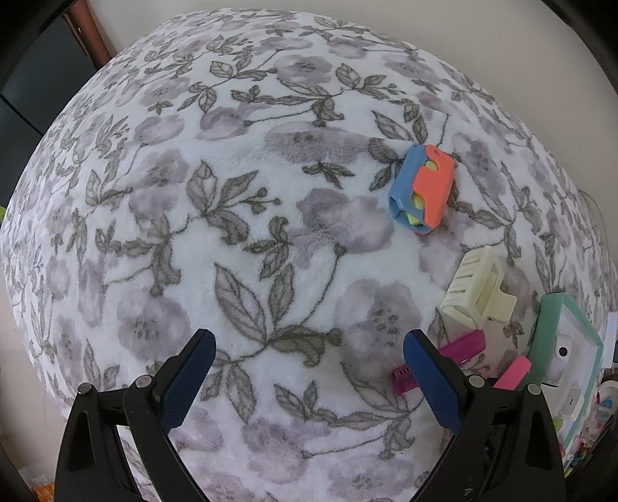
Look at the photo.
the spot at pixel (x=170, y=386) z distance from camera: 6.6 centimeters
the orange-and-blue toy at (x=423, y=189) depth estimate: 14.5 centimeters
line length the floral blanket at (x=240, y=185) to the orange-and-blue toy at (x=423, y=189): 13.1 centimeters
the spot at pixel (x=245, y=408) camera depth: 13.6 centimeters
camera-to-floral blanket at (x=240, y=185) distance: 16.2 centimeters
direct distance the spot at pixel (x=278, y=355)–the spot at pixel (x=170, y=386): 8.5 centimeters
